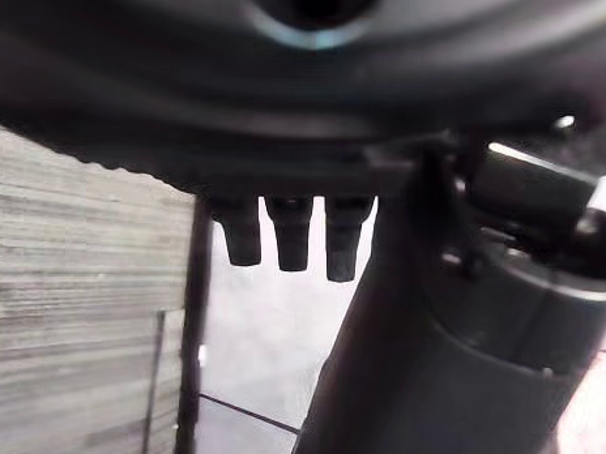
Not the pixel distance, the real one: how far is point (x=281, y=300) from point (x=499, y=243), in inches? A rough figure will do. About 28 inches.
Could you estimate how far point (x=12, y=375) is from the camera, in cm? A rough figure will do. About 65 centimetres.
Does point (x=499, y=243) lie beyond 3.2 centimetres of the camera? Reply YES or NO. YES.
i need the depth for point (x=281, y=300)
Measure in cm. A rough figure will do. About 74 centimetres.
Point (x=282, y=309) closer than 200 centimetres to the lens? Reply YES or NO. YES.
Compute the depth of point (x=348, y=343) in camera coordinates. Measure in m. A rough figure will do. About 0.07 metres.
